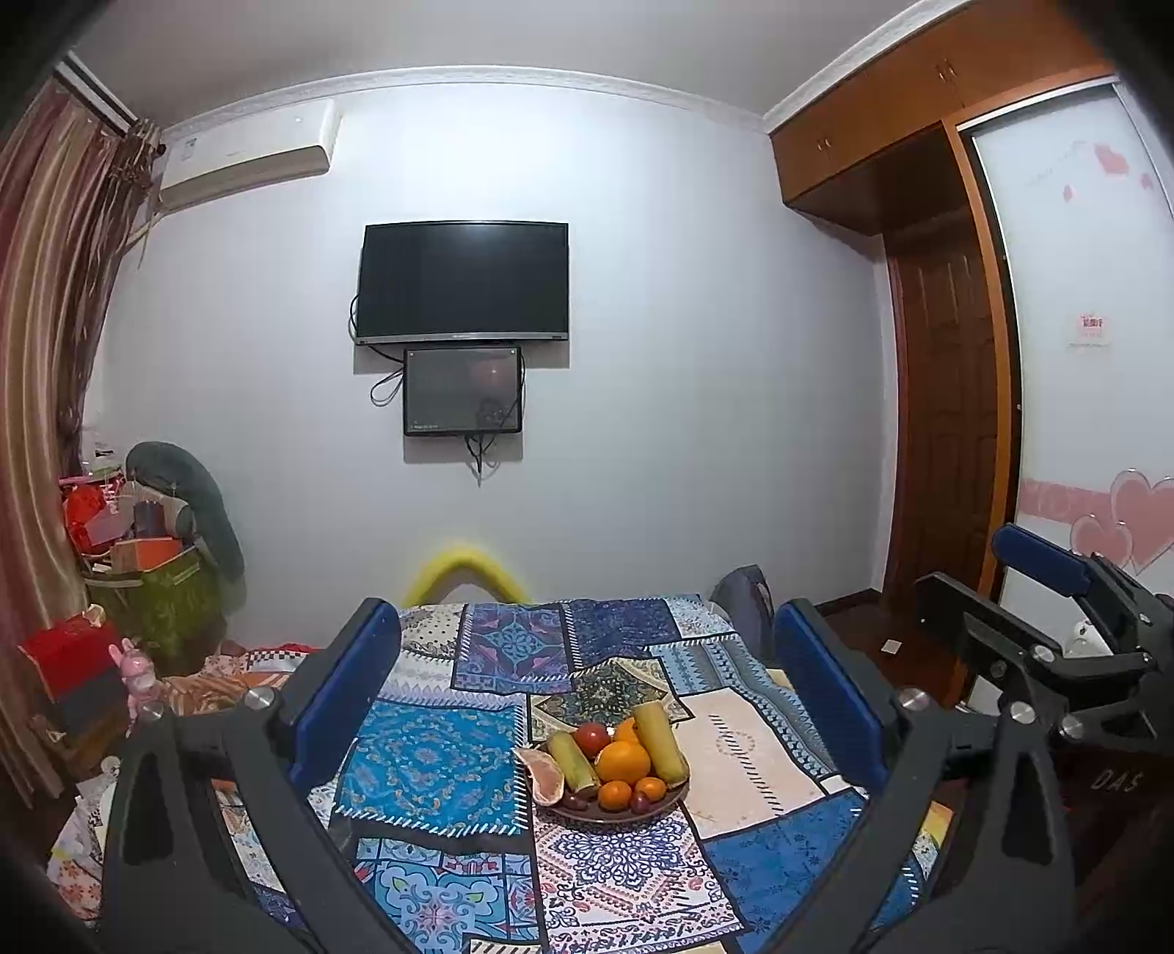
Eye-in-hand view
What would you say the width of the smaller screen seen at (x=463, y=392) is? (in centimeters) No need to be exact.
38 cm
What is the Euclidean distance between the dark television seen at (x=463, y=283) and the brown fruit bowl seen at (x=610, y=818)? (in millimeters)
1465 mm
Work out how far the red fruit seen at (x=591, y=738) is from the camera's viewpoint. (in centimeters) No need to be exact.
49 cm
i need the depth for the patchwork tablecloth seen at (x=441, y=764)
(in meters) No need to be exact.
0.45 m
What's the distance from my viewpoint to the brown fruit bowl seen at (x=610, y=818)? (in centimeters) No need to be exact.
37 cm
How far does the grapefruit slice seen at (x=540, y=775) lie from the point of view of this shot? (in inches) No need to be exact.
16 in
